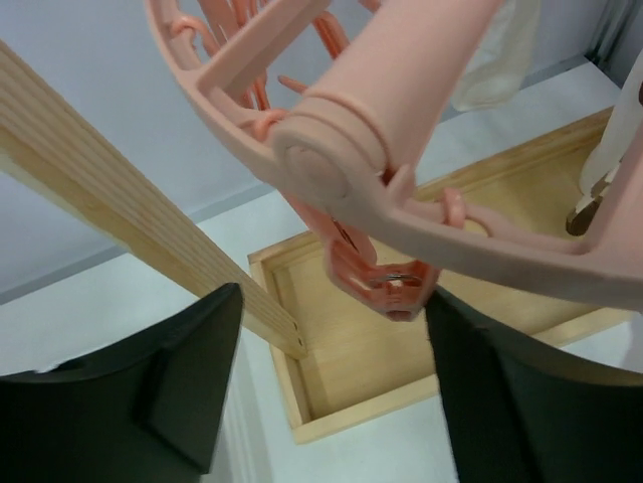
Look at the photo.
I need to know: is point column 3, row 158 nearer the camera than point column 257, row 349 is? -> yes
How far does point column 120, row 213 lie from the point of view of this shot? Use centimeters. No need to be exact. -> 18 cm, roughly.
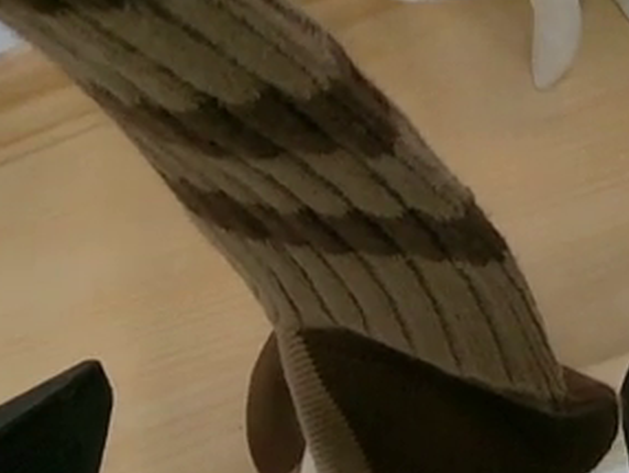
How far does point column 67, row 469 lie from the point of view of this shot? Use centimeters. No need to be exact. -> 13 cm, roughly.
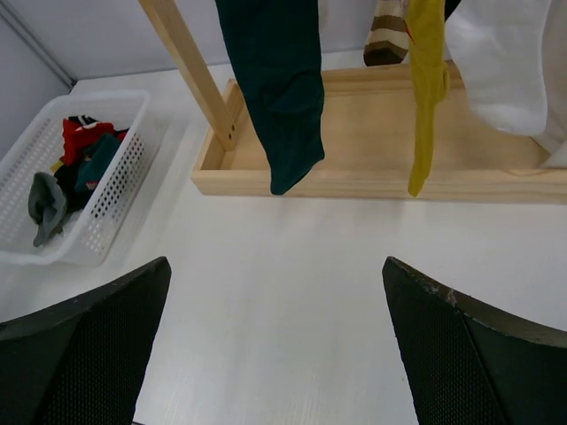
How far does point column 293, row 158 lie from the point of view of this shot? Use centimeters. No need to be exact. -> 38 cm, roughly.
